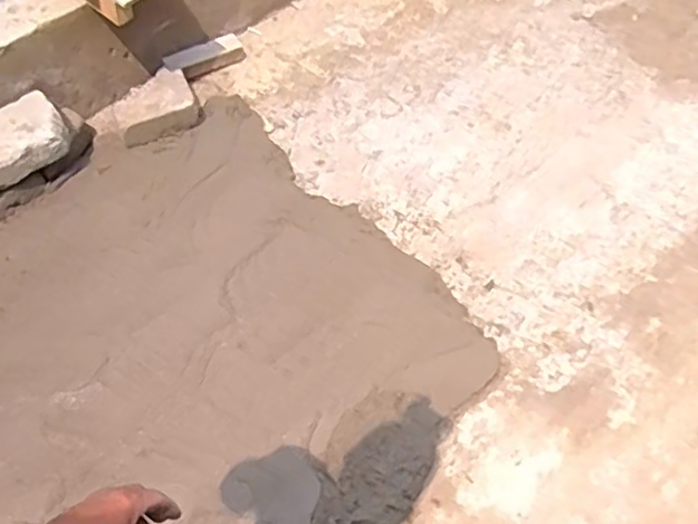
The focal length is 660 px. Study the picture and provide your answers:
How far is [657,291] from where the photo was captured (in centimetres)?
175.9

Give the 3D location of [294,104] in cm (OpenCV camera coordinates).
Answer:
(-18.0, -49.1, 209.0)

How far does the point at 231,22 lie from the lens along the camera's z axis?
223.5 centimetres

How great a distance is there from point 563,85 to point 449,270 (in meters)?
0.793

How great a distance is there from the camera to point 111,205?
5.906 ft

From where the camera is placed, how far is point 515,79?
2.183 meters

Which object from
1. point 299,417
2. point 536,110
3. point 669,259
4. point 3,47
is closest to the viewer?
point 299,417

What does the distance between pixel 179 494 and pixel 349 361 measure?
494 mm

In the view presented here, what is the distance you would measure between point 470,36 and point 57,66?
1323mm

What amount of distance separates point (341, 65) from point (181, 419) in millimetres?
1290

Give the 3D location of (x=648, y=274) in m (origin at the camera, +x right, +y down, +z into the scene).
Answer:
(0.717, 0.033, 1.792)

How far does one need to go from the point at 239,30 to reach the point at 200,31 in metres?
0.223

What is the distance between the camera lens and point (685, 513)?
1451 mm

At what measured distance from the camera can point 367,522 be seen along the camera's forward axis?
1.353 m

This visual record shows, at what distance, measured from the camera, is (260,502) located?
1382mm

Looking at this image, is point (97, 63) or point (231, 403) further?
point (97, 63)

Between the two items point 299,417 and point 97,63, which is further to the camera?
point 97,63

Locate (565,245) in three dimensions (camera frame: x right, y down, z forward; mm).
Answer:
(537, -41, 1827)

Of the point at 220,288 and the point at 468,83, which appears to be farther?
the point at 468,83

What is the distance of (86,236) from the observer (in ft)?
5.712

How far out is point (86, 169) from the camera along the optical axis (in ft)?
6.121

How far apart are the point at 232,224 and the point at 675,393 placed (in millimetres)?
1110

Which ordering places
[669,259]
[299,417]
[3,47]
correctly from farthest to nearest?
[669,259] > [3,47] > [299,417]
